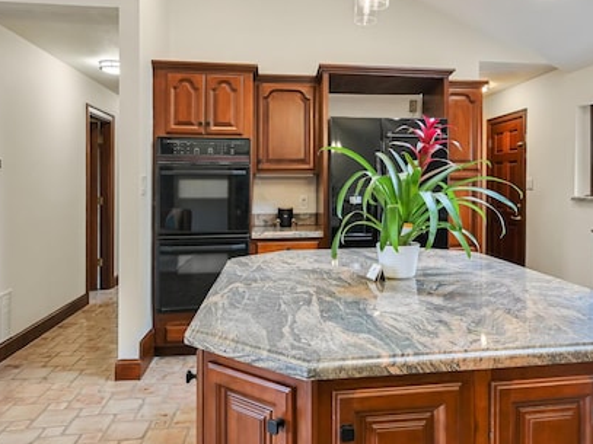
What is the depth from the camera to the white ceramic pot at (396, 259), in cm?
189.6
